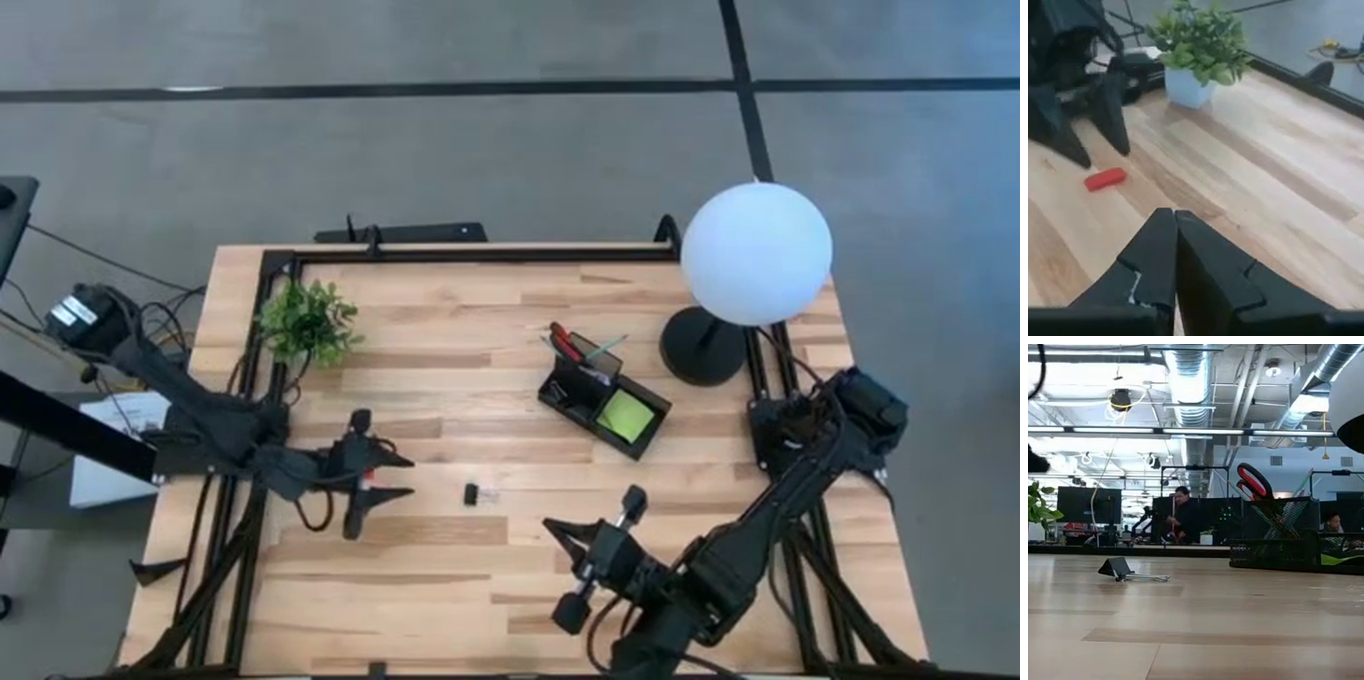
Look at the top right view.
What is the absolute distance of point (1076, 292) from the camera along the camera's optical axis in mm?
363

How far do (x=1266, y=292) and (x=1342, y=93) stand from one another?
69.2cm

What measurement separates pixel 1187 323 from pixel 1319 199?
1.449ft

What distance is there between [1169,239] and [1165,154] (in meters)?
0.467

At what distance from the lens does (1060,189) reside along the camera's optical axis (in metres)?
0.472

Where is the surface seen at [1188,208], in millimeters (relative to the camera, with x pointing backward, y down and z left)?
(-470, 46, 10)

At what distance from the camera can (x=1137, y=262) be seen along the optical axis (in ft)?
0.239

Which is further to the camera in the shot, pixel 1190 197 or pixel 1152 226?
pixel 1190 197

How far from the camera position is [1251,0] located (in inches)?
169.19

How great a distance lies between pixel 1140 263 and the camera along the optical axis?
0.239 ft

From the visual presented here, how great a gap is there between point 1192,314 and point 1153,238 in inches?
0.67

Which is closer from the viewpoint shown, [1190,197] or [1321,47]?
[1190,197]

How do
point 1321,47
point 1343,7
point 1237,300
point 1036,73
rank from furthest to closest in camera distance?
point 1343,7
point 1321,47
point 1036,73
point 1237,300

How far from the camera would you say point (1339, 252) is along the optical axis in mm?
441

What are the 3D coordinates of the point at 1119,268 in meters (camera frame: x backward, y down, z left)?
(-0.070, 0.018, 0.014)

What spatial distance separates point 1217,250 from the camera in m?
0.081

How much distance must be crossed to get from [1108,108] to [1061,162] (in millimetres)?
172

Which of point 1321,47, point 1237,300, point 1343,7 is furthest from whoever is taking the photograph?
point 1343,7

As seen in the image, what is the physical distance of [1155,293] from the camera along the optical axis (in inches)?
2.47

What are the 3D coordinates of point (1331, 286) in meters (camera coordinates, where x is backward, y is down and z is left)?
(-0.405, 0.110, -0.124)

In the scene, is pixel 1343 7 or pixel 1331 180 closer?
pixel 1331 180

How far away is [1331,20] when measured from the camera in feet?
12.671

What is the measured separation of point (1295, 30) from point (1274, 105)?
3.212m
